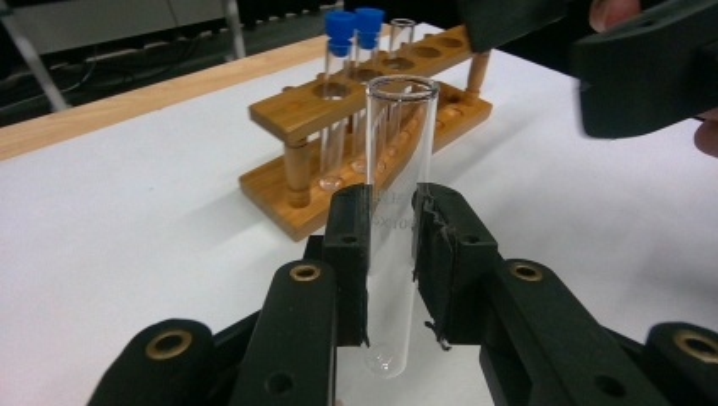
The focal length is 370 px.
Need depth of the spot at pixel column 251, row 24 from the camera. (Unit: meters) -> It's about 2.161 metres away.
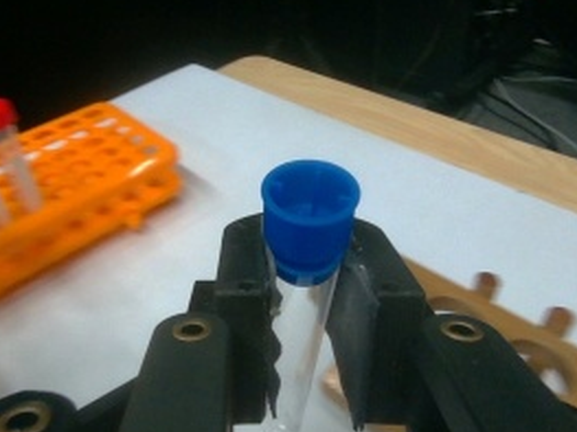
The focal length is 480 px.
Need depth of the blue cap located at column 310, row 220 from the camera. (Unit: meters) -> It's about 0.069 metres away.
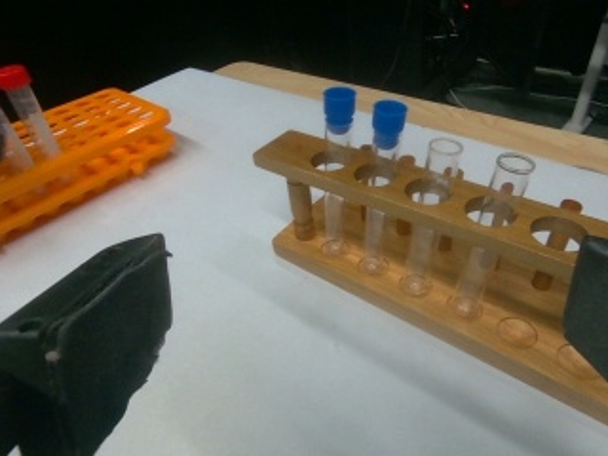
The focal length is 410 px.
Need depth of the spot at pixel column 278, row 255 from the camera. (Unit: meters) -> It's about 0.300 metres away.
